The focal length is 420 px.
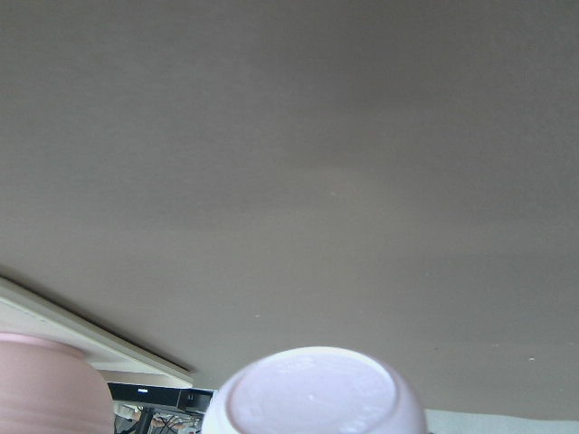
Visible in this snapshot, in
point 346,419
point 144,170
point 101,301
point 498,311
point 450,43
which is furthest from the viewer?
point 101,301

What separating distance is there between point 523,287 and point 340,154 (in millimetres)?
122

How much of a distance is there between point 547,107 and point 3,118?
15.4cm

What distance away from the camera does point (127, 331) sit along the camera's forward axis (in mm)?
337

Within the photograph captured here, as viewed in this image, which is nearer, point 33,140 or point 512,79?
point 512,79

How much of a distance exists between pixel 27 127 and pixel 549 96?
148 millimetres

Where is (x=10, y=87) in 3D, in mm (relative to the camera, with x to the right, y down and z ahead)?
(-78, -37, 117)

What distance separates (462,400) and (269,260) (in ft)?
1.088

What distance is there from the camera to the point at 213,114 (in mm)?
118

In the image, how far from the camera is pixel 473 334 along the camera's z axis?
0.826 ft

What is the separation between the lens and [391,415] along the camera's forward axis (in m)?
0.123

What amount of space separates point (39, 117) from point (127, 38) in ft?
0.158

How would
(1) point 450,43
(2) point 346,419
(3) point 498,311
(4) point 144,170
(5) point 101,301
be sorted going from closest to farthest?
(1) point 450,43 < (2) point 346,419 < (4) point 144,170 < (3) point 498,311 < (5) point 101,301

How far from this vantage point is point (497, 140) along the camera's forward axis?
11.4cm

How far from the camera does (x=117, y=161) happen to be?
0.466 feet

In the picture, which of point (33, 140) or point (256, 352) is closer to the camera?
point (33, 140)

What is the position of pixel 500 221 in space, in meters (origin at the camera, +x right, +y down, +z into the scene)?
(0.074, 0.001, 0.147)

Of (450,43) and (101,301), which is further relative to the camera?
(101,301)

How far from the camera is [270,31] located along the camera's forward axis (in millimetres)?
93

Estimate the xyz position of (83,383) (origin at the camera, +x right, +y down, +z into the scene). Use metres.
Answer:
(-0.184, 0.147, 0.375)

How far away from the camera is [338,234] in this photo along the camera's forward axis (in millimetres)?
167

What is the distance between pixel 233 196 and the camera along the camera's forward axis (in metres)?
0.152

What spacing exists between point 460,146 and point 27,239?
200mm
